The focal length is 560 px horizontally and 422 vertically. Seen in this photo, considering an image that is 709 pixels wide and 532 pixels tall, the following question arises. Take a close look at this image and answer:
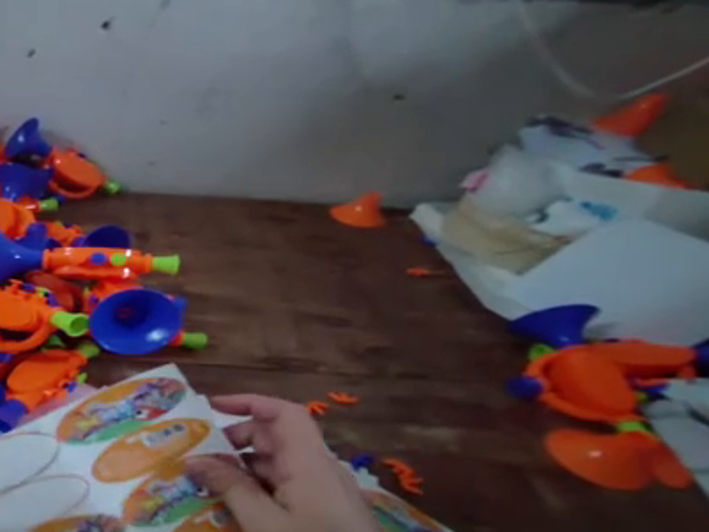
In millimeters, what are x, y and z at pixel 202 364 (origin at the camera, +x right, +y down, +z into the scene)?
(-115, 113, 521)

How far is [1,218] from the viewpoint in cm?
54.1

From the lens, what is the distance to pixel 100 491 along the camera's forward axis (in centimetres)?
25.0

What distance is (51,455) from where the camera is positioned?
0.244m

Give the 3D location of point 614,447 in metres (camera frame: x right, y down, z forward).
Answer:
(0.184, 0.191, 0.573)

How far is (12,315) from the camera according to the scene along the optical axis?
0.382m

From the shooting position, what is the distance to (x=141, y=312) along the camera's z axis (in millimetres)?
432

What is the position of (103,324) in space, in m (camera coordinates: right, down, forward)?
(-0.161, 0.049, 0.395)

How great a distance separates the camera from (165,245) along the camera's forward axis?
68.8 cm

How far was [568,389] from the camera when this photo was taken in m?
0.644

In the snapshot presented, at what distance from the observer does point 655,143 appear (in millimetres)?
831

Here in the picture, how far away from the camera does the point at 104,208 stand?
72.6 centimetres
